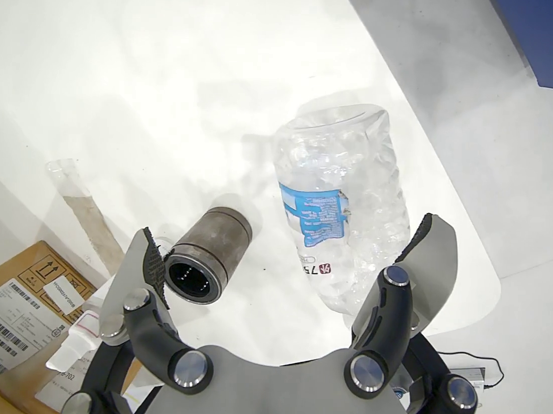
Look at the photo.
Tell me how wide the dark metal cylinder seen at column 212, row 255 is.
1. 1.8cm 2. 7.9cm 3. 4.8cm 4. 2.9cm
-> 3
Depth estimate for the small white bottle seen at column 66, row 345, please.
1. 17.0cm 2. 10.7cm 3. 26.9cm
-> 1
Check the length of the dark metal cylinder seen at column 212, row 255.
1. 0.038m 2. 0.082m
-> 2
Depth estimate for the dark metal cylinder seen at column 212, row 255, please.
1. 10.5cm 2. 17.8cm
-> 2
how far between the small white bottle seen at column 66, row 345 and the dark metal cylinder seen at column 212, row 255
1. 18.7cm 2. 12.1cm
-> 2
